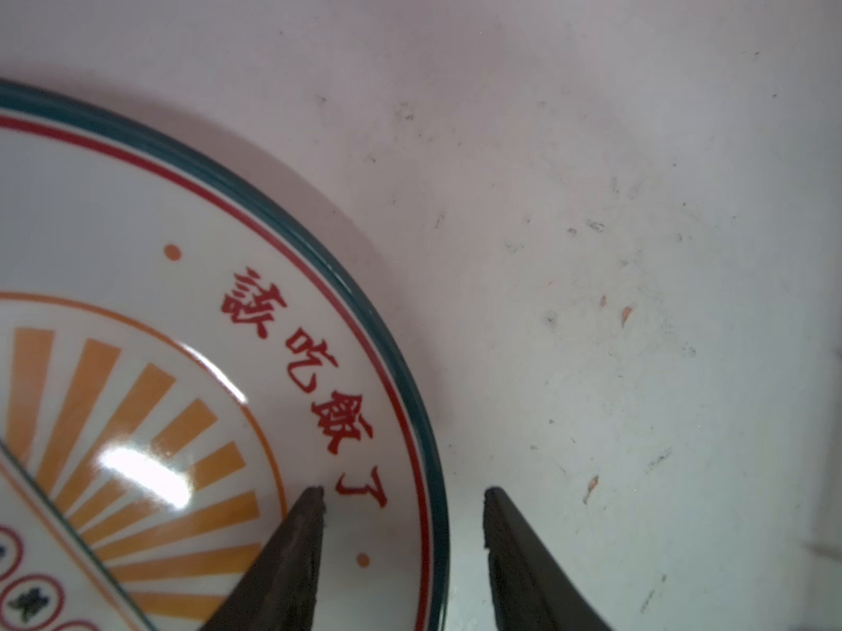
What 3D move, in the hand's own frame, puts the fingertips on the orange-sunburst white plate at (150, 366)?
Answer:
left: 6.3 centimetres / up: 3.6 centimetres / forward: 1.3 centimetres
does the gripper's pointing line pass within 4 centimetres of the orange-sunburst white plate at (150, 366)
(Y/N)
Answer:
N
